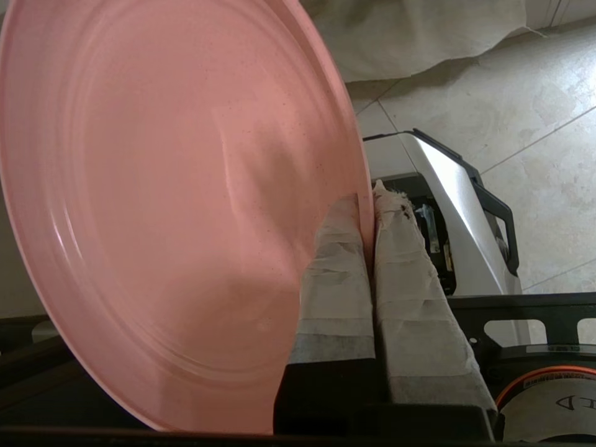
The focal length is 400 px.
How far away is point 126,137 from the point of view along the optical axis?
8.30 inches

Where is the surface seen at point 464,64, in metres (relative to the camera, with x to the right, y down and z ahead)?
(0.420, -0.402, 0.978)

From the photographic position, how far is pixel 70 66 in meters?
0.190

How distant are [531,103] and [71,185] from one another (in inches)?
40.30

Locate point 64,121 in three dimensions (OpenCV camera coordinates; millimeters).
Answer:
(-112, -49, 203)

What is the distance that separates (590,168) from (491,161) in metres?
0.224

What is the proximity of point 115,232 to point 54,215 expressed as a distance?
0.093 feet

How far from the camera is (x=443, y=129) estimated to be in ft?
3.416

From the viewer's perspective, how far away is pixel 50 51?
0.596 feet

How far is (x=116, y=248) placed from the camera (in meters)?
0.221

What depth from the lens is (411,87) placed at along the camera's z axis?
3.459 ft

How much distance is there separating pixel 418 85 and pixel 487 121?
20.3cm

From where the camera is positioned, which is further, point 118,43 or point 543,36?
point 543,36

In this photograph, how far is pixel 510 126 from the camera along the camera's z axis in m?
0.961

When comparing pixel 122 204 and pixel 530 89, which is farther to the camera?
pixel 530 89

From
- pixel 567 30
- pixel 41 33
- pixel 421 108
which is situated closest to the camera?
pixel 41 33

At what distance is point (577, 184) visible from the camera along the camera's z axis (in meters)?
0.917

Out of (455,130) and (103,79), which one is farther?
(455,130)

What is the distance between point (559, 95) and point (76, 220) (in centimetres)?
104.2

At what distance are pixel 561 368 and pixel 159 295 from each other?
21.6 centimetres

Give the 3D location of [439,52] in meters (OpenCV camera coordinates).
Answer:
(0.255, -0.308, 0.703)

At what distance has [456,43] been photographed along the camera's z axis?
0.681 m

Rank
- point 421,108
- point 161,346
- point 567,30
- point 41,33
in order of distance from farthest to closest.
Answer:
point 421,108 > point 567,30 > point 161,346 > point 41,33
